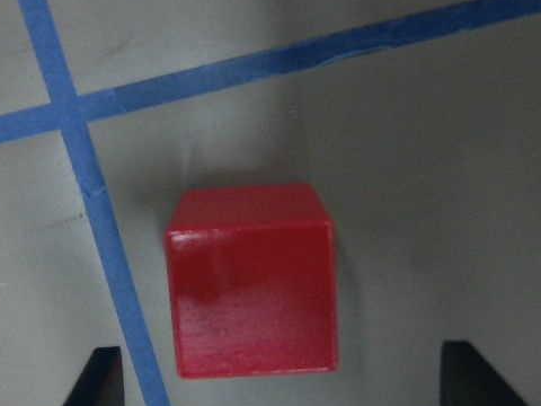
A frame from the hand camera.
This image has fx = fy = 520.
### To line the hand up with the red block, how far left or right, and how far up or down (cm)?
left: 1 and up: 3

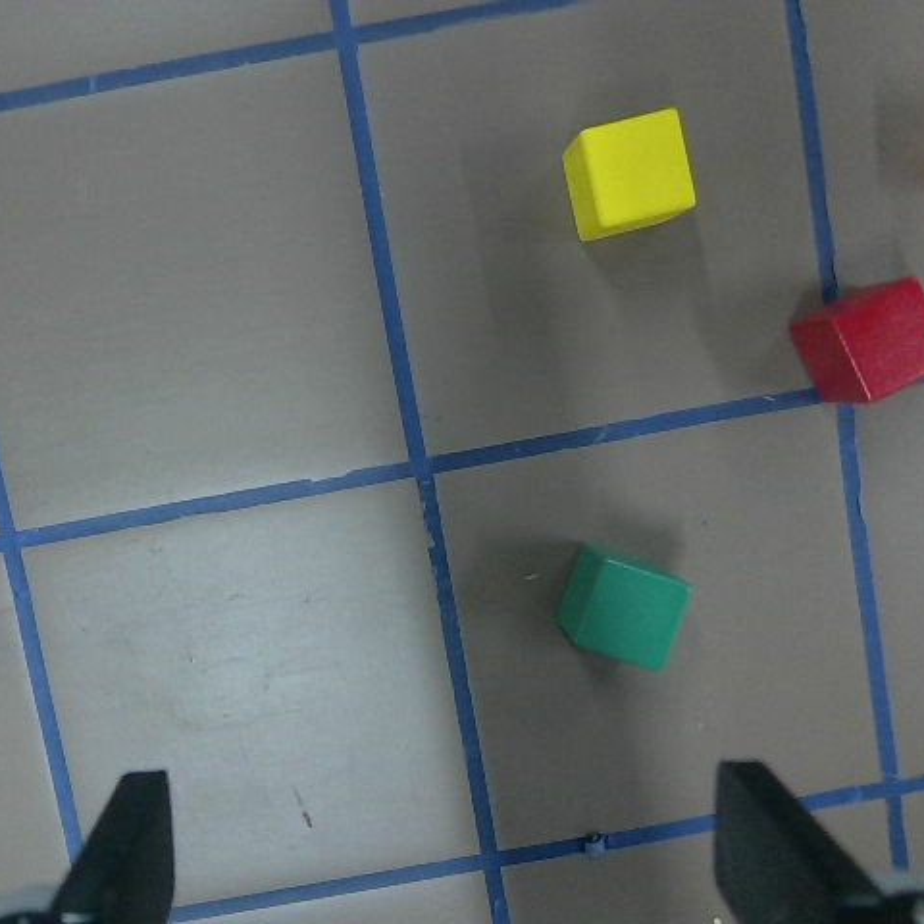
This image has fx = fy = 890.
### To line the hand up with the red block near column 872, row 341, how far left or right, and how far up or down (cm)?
right: 24 and up: 9

